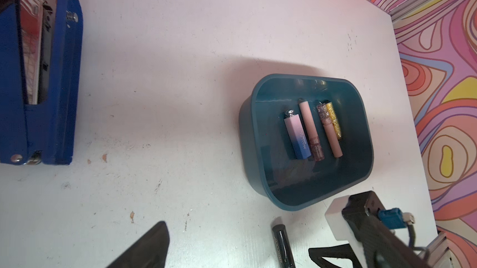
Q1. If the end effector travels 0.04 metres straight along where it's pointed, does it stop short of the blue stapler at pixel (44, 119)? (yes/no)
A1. yes

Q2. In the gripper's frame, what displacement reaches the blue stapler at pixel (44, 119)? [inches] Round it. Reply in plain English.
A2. In the end effector's own frame, reaching the blue stapler at pixel (44, 119) takes a move of 7 inches to the left, 1 inch up and 3 inches forward.

